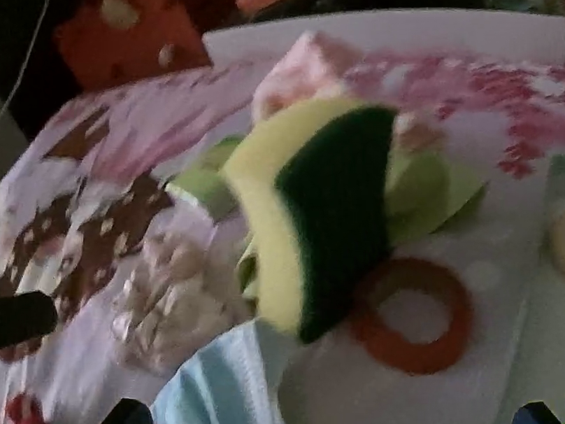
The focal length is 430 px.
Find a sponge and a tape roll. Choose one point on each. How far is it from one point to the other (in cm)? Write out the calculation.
Sponge: pixel (306, 175), depth ≈ 14.1 cm
Tape roll: pixel (403, 273), depth ≈ 20.8 cm
Gap in the image plane ≈ 5.5 cm
Depth gap = 20.8 - 14.1 = 6.7 cm
Total distance = √(gap in the image plane² + depth gap²) = √(5.5² + 6.7²) = 8.7 cm
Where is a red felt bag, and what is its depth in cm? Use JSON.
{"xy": [131, 27], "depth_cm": 48.4}
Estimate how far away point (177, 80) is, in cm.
45.7
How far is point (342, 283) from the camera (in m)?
0.19
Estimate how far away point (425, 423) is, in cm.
17.1
